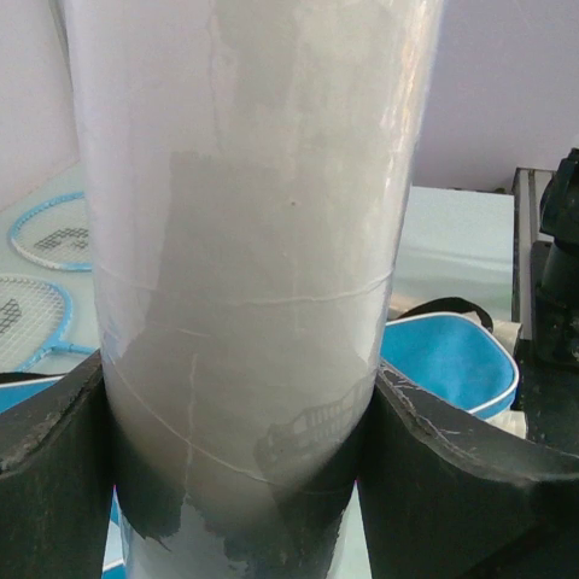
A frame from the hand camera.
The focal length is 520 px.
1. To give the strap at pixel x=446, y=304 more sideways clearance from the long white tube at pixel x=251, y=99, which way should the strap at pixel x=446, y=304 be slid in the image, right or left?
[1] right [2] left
[1]
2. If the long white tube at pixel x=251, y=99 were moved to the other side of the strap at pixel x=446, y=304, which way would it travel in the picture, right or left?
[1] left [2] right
[2]
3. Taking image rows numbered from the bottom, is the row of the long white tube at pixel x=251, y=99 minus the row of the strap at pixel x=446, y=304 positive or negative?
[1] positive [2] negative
[1]
